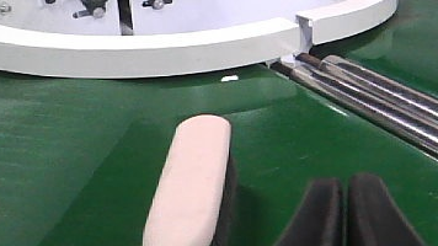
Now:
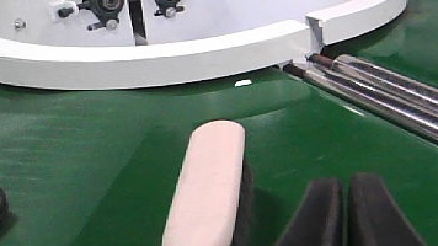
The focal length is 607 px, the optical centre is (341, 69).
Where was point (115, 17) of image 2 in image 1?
[102, 6]
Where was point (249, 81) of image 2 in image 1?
[235, 77]
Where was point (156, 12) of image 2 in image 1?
[144, 3]
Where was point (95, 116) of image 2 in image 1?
[78, 104]
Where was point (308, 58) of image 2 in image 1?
[296, 57]
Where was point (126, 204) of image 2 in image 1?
[106, 195]
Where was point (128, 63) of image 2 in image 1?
[114, 52]
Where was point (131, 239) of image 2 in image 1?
[110, 230]
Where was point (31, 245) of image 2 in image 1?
[8, 231]
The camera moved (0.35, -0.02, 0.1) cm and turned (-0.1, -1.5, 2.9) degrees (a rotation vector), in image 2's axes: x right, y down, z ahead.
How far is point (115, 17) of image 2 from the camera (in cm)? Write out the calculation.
Same point in image 1: (102, 6)
Lens distortion: small
Without the rotation = (102, 6) rotated by (0.1, 1.5, -2.9) degrees = (117, 17)
Disparity in x = 117 − 115 = 2 px, too small to triangulate
Depth ≈ 105.6 cm
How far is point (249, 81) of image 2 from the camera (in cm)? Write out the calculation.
Same point in image 1: (235, 77)
Lens distortion: small
Without the rotation = (235, 77) rotated by (0.1, 1.5, -2.9) degrees = (252, 81)
Disparity in x = 252 − 249 = 3 px, too small to triangulate
Depth ≈ 64.1 cm
